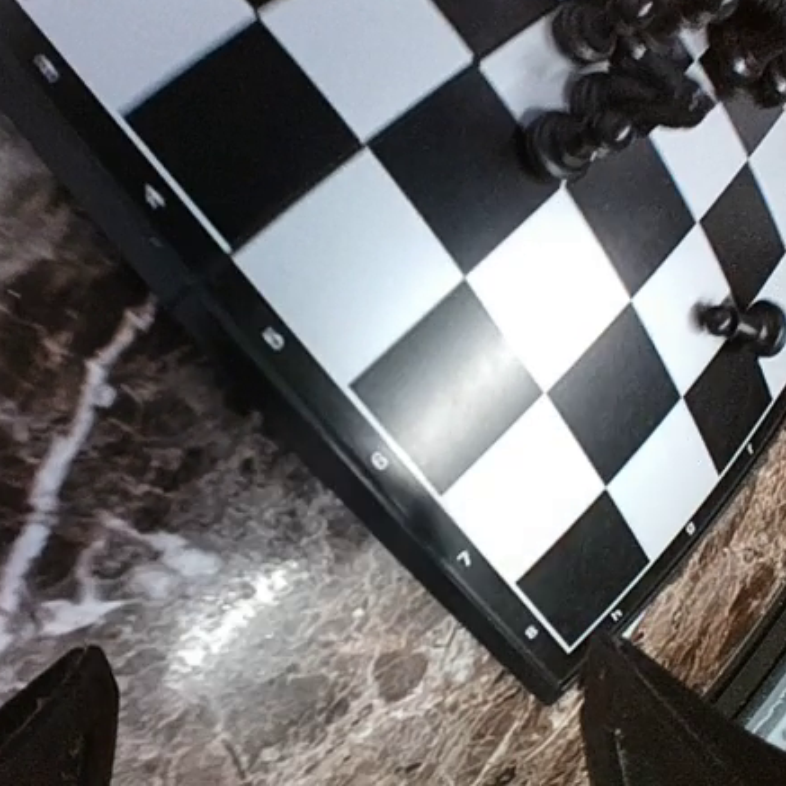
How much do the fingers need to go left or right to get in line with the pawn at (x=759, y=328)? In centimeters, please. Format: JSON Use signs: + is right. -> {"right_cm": 11.3}
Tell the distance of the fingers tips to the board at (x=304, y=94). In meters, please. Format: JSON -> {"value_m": 0.103}
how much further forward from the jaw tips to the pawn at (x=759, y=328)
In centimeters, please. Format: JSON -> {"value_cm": 7.0}
